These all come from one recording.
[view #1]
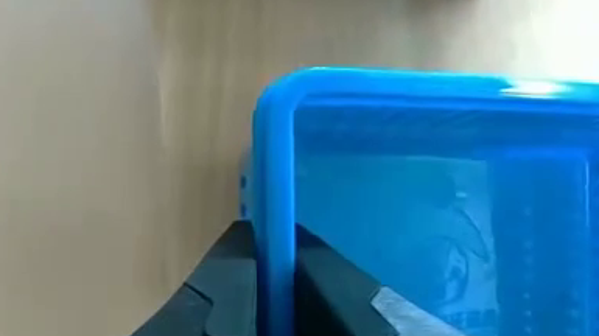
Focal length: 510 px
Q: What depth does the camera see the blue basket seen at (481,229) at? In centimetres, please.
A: 18.6
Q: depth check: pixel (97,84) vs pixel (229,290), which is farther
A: pixel (97,84)
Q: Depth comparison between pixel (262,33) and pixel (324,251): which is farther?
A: pixel (262,33)
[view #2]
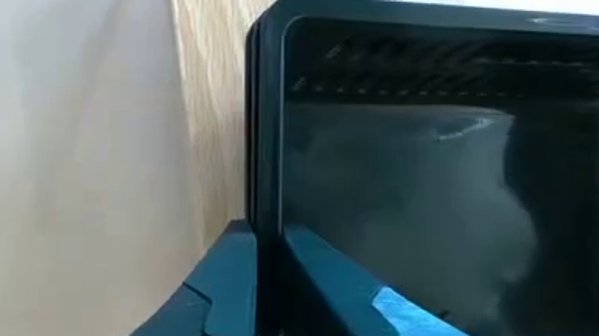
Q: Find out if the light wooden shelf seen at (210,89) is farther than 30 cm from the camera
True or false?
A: False
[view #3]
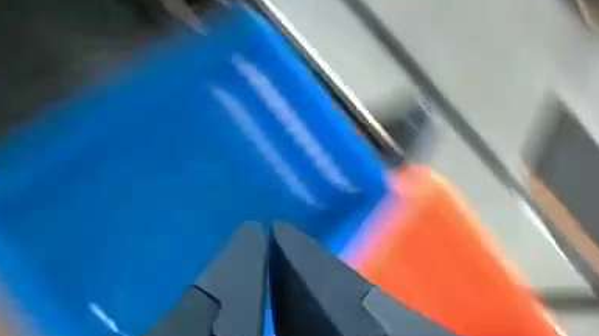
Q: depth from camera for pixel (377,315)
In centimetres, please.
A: 7.0
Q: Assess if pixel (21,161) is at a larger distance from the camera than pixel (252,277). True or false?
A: True
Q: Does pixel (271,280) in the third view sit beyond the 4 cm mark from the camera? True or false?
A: True
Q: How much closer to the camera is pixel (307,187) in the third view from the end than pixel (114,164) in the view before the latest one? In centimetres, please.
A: 2.7
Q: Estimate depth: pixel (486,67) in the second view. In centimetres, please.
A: 14.6
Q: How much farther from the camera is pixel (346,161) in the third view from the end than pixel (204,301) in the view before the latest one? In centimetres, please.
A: 10.0
